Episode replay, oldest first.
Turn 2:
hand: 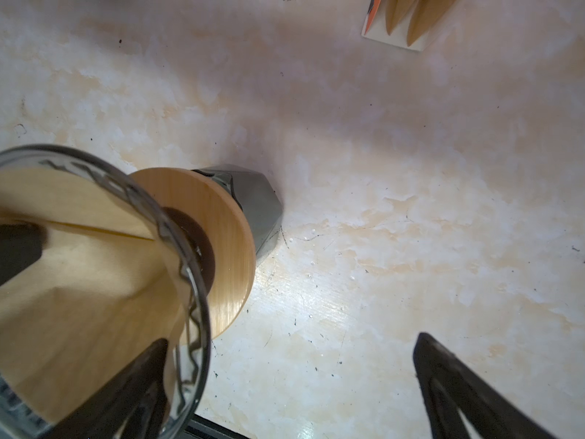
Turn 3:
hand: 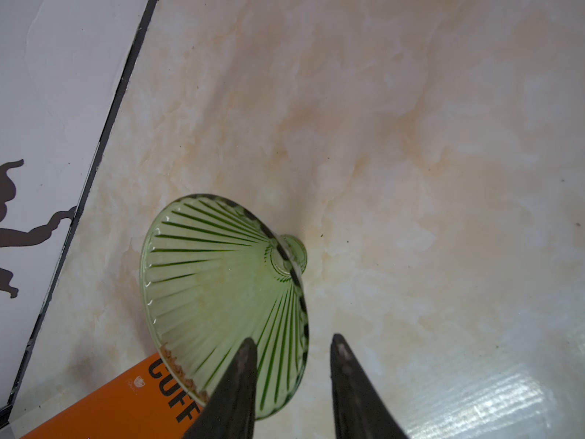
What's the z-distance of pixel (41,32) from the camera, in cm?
21cm
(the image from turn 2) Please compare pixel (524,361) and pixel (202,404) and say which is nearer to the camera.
pixel (524,361)
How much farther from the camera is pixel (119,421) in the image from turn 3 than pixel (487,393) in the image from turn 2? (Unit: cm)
13cm
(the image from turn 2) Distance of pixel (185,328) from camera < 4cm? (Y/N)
N
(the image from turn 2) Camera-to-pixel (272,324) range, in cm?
26cm
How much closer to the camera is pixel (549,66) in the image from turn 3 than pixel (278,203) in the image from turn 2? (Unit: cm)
13cm
